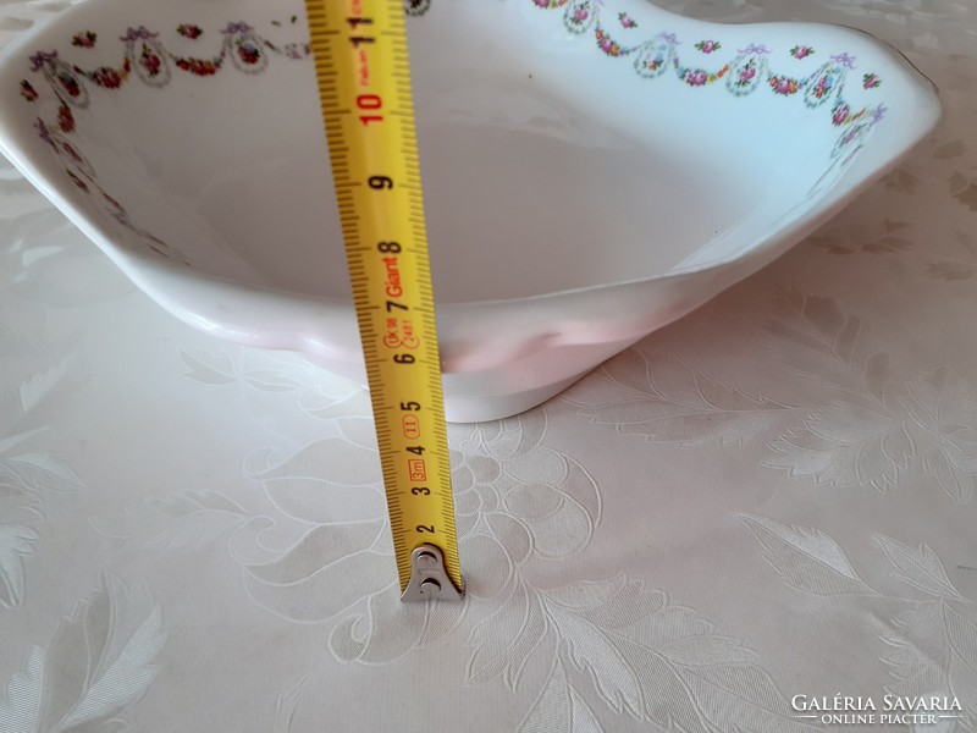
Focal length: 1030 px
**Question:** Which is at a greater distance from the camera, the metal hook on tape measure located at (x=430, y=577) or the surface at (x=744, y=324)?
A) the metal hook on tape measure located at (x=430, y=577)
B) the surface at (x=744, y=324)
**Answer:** B

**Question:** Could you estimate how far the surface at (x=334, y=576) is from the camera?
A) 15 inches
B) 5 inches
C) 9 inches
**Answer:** C

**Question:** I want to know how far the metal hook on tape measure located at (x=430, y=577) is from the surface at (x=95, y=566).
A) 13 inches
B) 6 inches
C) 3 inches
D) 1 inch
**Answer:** C

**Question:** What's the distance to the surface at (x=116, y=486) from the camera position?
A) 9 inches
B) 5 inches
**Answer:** A

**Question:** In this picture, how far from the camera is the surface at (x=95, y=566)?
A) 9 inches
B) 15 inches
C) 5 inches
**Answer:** A

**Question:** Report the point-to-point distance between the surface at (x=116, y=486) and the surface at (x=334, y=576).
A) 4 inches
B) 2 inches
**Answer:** B

